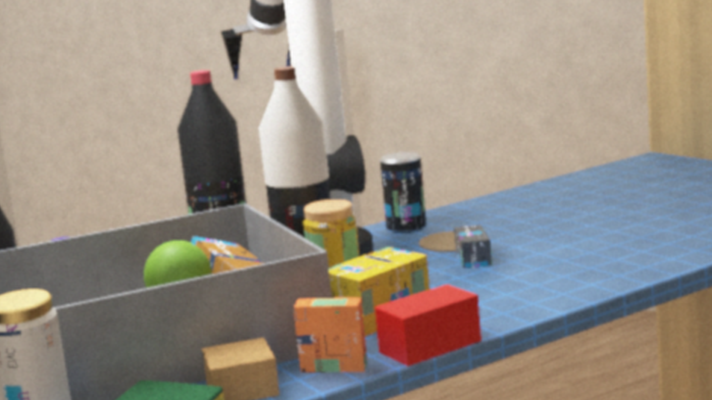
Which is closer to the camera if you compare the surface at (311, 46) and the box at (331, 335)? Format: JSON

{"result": "box at (331, 335)"}

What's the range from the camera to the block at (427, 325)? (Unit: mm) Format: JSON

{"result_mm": 1168}

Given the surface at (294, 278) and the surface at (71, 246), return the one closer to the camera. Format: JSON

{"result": "surface at (294, 278)"}

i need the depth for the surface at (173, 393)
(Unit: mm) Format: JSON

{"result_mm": 1074}

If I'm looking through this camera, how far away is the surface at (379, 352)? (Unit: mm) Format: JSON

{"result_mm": 1204}

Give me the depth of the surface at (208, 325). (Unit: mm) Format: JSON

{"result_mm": 1155}

